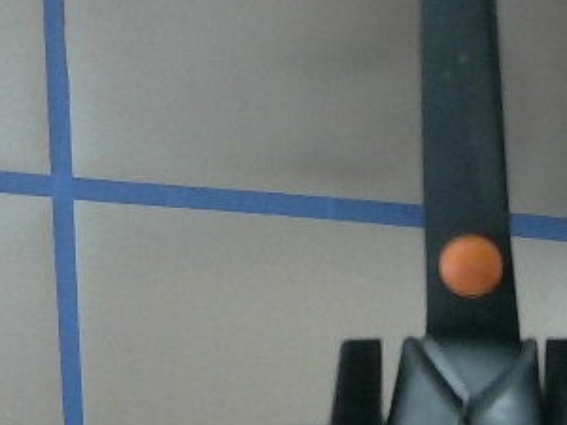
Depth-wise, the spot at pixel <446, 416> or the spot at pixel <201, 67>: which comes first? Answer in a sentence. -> In the depth comparison of the spot at pixel <446, 416> and the spot at pixel <201, 67>, the closer one is the spot at pixel <446, 416>.
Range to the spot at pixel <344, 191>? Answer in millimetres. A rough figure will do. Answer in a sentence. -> The camera sees the spot at pixel <344, 191> at a depth of 354 millimeters.
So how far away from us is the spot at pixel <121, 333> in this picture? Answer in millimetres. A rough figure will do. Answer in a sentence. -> Looking through the camera, the spot at pixel <121, 333> is about 392 millimeters away.
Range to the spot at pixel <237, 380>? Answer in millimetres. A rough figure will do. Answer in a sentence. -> The spot at pixel <237, 380> is at a depth of 384 millimeters.
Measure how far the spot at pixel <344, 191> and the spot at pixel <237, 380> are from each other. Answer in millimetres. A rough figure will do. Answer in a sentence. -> Taking depth into account, the spot at pixel <344, 191> and the spot at pixel <237, 380> are 96 millimeters apart.
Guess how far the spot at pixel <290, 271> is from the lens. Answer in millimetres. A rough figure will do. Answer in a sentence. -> The z-distance from the camera to the spot at pixel <290, 271> is 367 millimeters.
